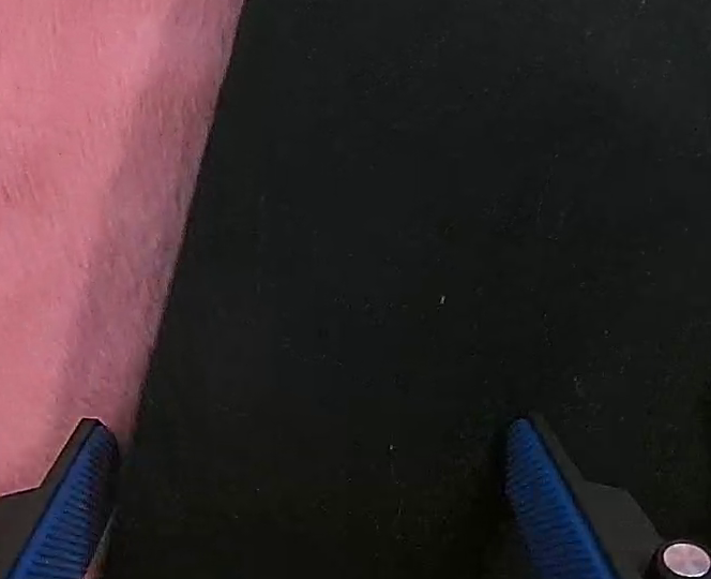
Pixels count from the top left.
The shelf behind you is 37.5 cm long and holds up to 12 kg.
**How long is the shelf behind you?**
The shelf behind me is 37.5 cm long.

**Measure the spot located at (460, 291) to the point at (517, 355), straight line. [inches] Number only.**
0.8

**distance from camera to the point at (624, 565) (inches)? Number only.**
3.1

**From the camera, how far is the spot located at (460, 291) (inches)? Number only.**
5.5

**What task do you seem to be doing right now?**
The task isn't clear, but the open gripper is over a dark surface next to some pink material.

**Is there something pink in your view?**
Yes, there is pink, fuzzy-looking material on the left side.

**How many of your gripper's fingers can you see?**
Two fingers

